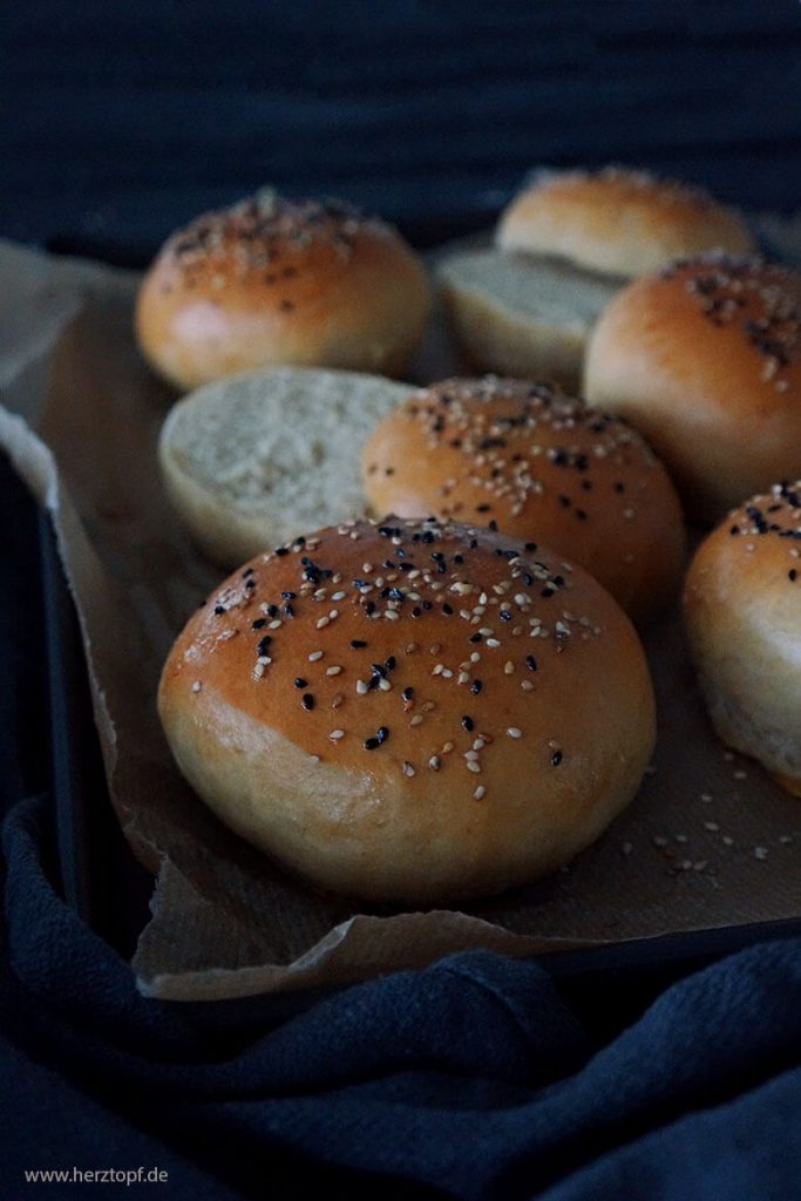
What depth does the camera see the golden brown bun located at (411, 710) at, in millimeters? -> 393 millimeters
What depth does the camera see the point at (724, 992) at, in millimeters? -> 342 millimeters
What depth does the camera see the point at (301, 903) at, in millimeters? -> 405 millimeters
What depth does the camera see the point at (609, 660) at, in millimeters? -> 415 millimeters
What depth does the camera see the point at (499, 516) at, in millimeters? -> 470 millimeters
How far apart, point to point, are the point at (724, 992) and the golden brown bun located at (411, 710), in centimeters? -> 8.6 centimeters
